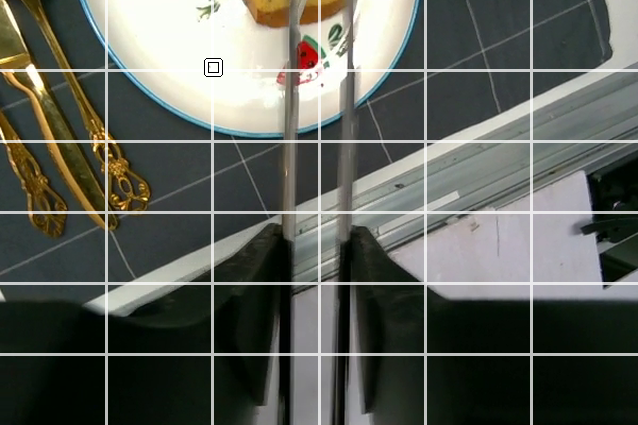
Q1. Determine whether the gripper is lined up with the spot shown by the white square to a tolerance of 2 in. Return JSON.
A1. {"result": false}

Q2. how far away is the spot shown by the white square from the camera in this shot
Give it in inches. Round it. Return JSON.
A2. {"result_in": 10}

